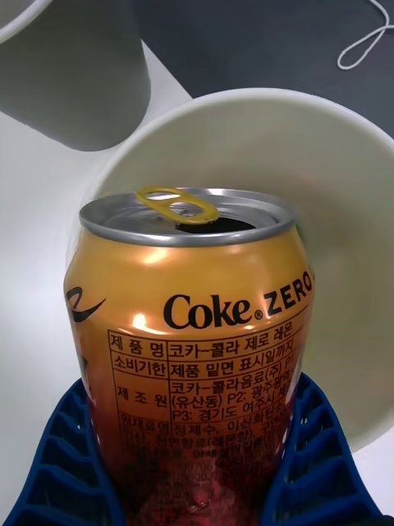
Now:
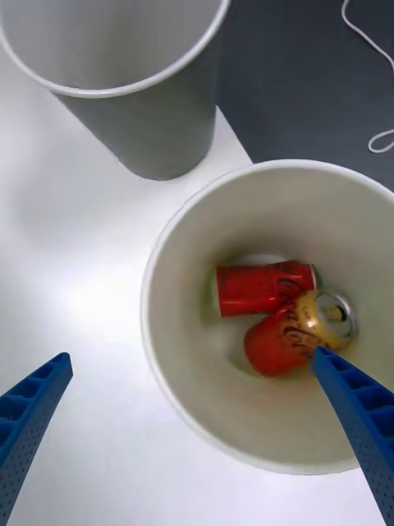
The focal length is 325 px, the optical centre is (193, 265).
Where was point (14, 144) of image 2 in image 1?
out of view
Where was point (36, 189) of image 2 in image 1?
out of view
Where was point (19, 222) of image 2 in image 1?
out of view
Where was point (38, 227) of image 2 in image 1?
out of view
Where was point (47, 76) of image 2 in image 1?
out of view
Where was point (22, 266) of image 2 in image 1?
out of view
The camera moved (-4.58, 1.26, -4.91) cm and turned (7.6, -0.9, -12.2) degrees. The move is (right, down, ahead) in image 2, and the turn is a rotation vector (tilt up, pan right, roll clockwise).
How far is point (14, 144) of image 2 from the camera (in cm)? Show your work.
Match in image 1: out of view, so can't triangulate
Depth ~ 55.9 cm
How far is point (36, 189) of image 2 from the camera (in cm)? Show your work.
Match in image 1: out of view, so can't triangulate
Depth ~ 53.7 cm
